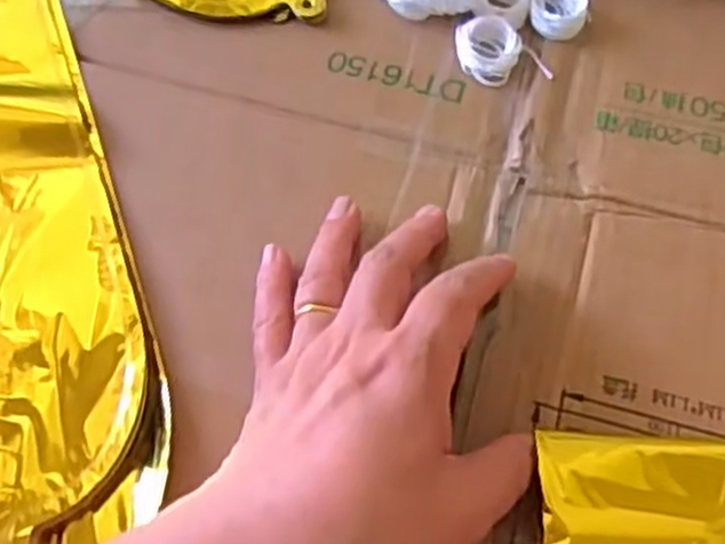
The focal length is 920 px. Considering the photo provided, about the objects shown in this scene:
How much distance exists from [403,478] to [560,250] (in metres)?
0.14

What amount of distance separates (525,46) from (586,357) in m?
0.15

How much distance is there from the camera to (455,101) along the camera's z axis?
411 mm

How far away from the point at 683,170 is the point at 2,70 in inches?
12.14

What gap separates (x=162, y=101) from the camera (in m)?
0.41

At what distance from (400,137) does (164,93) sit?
4.35 inches

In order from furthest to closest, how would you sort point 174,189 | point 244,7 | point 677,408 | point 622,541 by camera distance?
point 244,7
point 174,189
point 677,408
point 622,541

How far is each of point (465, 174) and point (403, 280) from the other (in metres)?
0.08

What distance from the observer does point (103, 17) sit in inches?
17.02

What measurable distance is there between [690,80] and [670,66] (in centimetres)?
1.1

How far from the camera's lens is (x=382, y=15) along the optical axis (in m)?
0.43

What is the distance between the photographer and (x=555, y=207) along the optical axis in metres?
0.38

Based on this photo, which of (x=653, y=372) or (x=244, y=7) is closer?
(x=653, y=372)

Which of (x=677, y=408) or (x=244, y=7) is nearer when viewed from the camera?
(x=677, y=408)

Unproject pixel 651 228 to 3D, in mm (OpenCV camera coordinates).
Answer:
(116, -19, 376)

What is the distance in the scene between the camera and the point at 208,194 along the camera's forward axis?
1.276 ft

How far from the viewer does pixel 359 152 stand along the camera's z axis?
397mm

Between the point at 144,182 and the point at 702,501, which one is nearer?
the point at 702,501

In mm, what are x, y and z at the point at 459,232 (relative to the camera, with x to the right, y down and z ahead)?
(39, -17, 380)

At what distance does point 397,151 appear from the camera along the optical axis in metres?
0.40

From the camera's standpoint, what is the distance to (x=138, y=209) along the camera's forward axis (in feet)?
1.25

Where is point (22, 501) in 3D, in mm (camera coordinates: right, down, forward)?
(-116, 77, 318)

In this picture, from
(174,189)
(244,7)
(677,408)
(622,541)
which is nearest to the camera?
(622,541)
